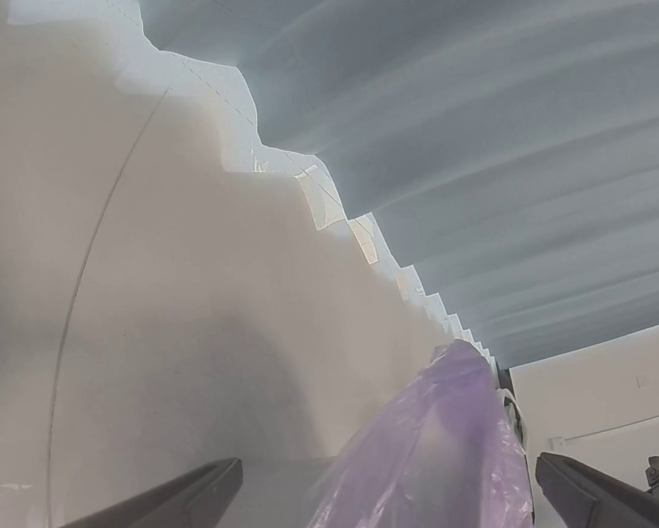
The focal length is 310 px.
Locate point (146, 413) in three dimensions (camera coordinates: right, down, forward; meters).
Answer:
(-0.150, 0.112, 0.219)

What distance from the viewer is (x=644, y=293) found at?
895mm

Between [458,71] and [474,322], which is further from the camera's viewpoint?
[474,322]

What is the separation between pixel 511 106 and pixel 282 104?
0.339 m

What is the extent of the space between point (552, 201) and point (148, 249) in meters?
0.677

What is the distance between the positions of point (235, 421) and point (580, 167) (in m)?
0.708

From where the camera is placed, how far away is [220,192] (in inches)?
15.00

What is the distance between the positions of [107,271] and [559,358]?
228.6 cm

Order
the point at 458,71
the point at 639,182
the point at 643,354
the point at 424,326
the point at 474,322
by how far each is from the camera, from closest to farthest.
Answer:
the point at 458,71 < the point at 639,182 < the point at 424,326 < the point at 474,322 < the point at 643,354

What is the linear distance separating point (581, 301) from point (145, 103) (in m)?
1.357

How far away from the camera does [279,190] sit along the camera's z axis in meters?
0.488

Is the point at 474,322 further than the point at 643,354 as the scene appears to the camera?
No

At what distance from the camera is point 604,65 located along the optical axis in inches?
13.03

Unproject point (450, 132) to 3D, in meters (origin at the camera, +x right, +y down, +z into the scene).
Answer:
(0.187, -0.216, 0.466)

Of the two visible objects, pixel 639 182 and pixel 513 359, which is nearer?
pixel 639 182

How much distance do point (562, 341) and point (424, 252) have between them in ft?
4.577

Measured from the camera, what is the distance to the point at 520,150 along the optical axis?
1.413ft

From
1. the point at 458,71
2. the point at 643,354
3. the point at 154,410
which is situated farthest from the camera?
the point at 643,354

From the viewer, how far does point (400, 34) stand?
0.312 metres

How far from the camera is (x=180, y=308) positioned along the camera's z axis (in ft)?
0.928

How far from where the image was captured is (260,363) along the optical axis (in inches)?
13.39

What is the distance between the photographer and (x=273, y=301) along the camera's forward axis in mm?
394

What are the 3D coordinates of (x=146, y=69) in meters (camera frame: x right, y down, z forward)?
(-0.224, -0.234, 0.330)
